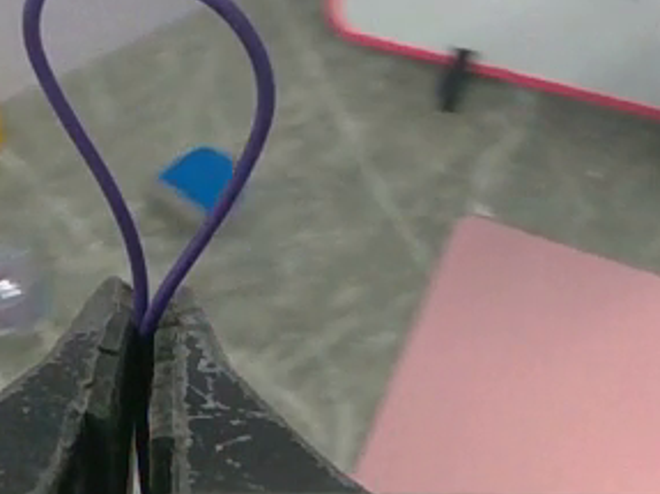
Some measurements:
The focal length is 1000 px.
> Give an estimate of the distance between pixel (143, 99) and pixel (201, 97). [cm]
3.9 cm
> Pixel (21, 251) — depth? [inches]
21.0 in
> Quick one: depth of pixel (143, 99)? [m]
0.660 m
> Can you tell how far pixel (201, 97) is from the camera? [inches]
26.1 in
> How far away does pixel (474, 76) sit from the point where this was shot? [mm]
682 mm
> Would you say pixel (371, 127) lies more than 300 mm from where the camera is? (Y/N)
Y
